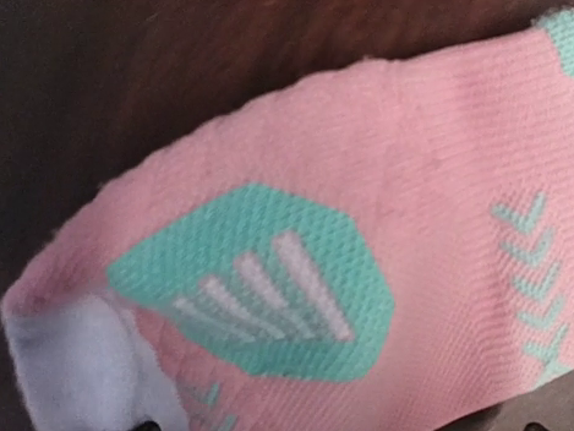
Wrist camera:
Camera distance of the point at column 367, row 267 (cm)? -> It's 8.1 cm away.
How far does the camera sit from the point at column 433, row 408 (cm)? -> It's roughly 8.7 cm from the lens.
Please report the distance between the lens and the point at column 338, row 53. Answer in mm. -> The depth is 86 mm.
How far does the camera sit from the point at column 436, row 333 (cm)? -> The camera is 8.3 cm from the point at column 436, row 333.
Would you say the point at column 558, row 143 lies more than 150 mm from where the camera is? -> No
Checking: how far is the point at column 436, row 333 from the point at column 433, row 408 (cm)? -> 2.1 cm or so.
